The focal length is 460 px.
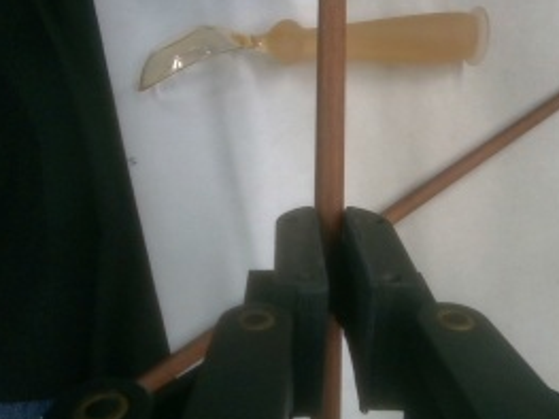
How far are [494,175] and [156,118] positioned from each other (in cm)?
13.4

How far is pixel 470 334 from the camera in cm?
6.1

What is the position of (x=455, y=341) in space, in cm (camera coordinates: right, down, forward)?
(2.3, 1.7, 6.0)

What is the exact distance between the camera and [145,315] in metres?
0.172

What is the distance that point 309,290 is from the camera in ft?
0.226

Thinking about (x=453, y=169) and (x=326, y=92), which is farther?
(x=453, y=169)

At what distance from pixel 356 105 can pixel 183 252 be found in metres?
0.087

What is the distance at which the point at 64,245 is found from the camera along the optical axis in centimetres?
18.6

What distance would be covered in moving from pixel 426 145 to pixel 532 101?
1.89 inches

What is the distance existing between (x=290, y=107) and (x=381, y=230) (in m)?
0.103

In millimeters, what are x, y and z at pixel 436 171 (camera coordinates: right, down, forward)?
(62, -15, 181)

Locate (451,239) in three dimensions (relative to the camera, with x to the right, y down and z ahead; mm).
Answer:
(68, 12, 180)

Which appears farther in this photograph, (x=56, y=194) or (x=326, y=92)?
(x=56, y=194)

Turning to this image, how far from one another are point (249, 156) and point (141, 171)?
41mm

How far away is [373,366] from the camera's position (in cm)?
7.1

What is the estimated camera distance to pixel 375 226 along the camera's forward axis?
0.286 ft

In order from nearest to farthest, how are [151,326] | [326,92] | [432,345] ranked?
[432,345]
[326,92]
[151,326]

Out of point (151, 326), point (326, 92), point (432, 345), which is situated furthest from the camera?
point (151, 326)

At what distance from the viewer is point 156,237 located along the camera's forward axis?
17.4cm

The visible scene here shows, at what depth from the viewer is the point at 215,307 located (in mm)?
174

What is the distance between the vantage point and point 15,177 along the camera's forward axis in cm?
18.8

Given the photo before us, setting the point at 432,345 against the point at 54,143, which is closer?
the point at 432,345

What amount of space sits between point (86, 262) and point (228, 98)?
0.282ft
